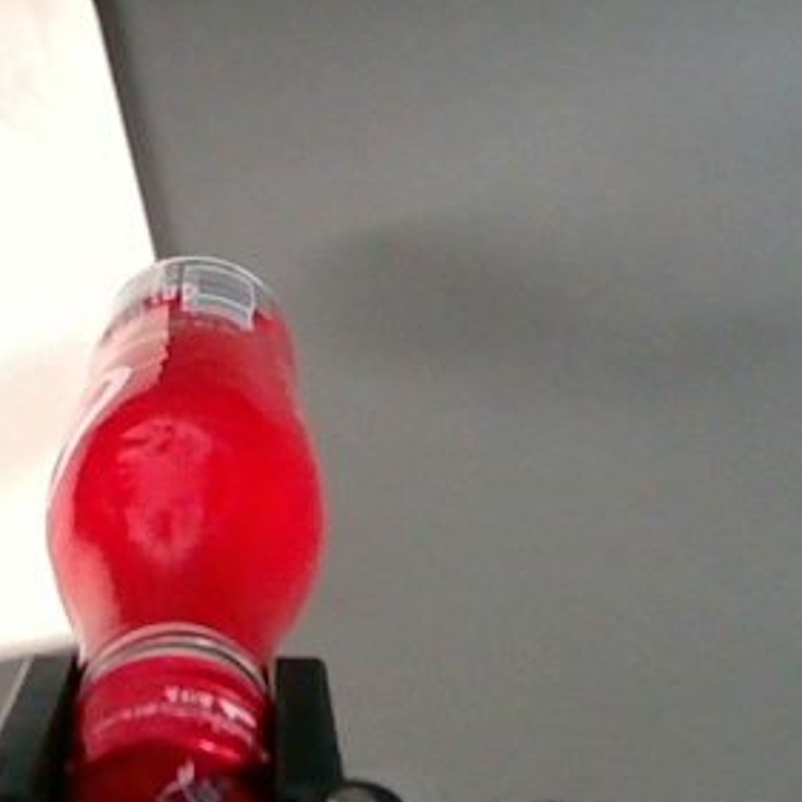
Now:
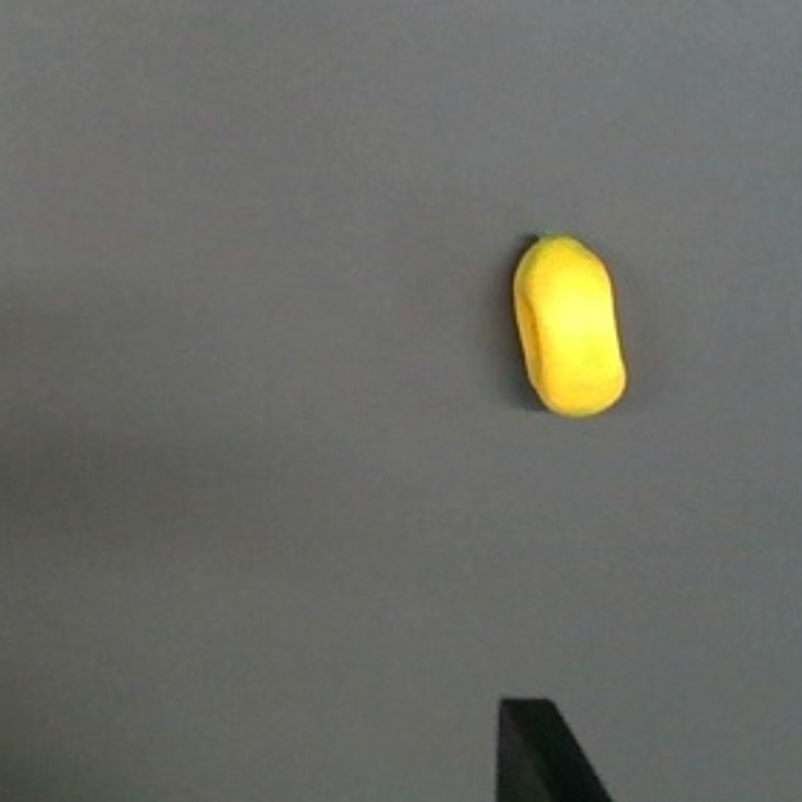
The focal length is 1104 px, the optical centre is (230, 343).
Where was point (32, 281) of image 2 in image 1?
[653, 571]
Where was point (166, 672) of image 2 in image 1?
out of view
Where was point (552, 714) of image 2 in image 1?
on the gripper
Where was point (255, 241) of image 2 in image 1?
out of view
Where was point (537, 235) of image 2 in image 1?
out of view
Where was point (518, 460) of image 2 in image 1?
out of view
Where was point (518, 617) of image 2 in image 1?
out of view
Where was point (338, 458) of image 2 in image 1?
out of view
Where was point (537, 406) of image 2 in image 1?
out of view
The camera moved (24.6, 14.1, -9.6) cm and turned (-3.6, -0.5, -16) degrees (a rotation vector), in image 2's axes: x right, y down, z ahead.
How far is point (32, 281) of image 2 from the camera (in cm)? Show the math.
In image 1: (653, 571)
Lens distortion: small
With the camera's turn undone = (653, 571) rotated by (3.6, 0.5, 16) degrees = (589, 608)
Disparity in x = 589 - 32 = 557 px
Pixels from centre = 589 - 230 = 359 px
Depth = (focal length * move right - pixels from centre * move ahead) / disparity = (1104 * 24.6 - 359 * (-9.6)) / 557 = (27158.4 - (-3446.4)) / 557 = 30604.8 / 557 = 54.9 cm
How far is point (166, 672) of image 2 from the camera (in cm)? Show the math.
In image 1: out of view, so can't triangulate
Depth ~ 60.9 cm
